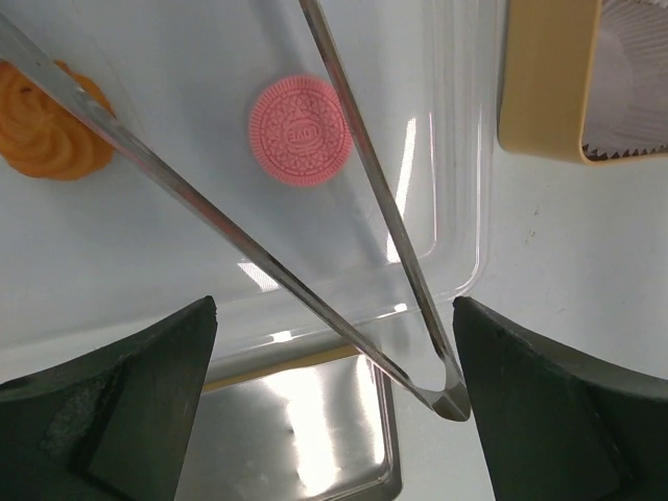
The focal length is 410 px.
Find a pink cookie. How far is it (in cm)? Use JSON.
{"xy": [297, 127], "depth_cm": 17.2}
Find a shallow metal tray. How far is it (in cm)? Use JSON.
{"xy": [305, 433], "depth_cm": 23.7}
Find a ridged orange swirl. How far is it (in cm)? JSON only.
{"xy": [45, 143], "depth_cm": 14.0}
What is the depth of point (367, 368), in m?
0.232
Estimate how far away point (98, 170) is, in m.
0.160
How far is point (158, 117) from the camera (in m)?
0.160
